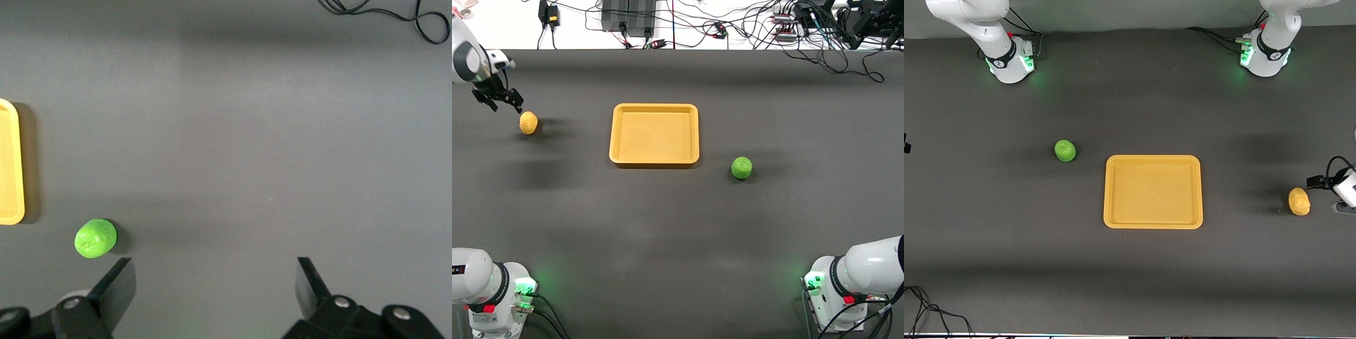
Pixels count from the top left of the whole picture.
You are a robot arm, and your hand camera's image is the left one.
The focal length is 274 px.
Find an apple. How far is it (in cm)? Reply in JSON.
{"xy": [95, 237], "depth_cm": 54.6}
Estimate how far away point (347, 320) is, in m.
0.094
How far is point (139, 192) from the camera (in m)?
0.590
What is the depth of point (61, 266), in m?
0.623
